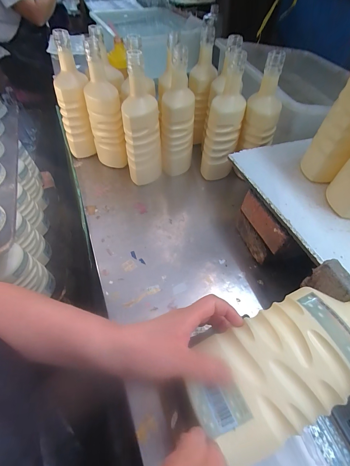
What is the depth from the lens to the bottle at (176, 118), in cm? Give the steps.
Edges: (178, 43), (178, 175)
Actual size across the line of sight ≈ 29.6 cm
Apparent size = 175 - 43 = 132 px
Focal length ≈ 230 px
Depth = focal length * actual size / apparent size = 230 * 29.6 / 132 = 51.6 cm
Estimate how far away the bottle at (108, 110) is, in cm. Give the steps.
Edges: (89, 36), (116, 168)
Actual size across the line of sight ≈ 29.5 cm
Apparent size = sqrt((116 - 89)^2 + (168 - 36)^2) = 135 px
Depth = focal length * actual size / apparent size = 230 * 29.5 / 135 = 50.3 cm
